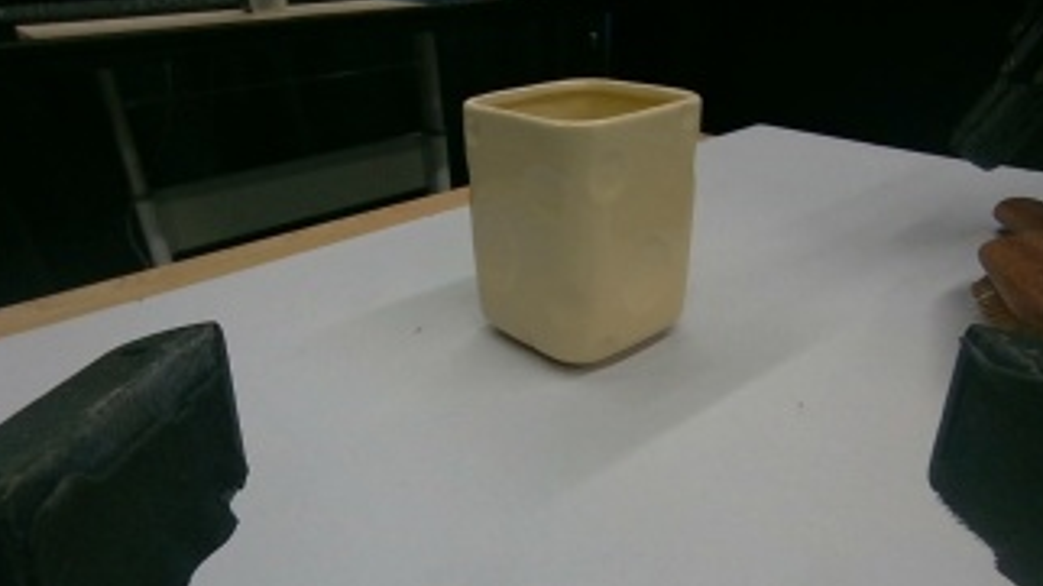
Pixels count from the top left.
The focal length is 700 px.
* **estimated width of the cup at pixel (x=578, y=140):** 9.8 cm
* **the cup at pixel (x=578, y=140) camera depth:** 26.0 cm
